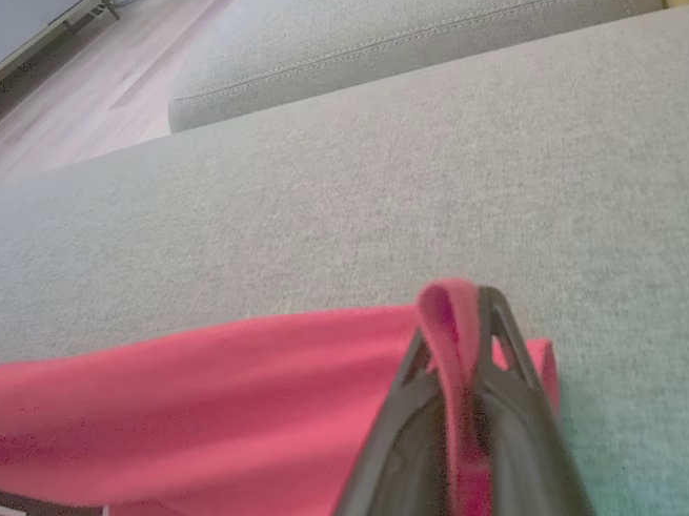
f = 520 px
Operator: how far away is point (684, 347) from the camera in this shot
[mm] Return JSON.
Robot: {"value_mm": 131}
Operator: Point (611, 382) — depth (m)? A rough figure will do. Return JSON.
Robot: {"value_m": 0.14}
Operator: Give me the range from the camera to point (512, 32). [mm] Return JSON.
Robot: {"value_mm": 464}
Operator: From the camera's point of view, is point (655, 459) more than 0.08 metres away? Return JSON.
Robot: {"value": true}
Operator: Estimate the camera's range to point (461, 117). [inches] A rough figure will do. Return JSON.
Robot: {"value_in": 10}
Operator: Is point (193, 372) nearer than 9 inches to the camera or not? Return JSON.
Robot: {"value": true}
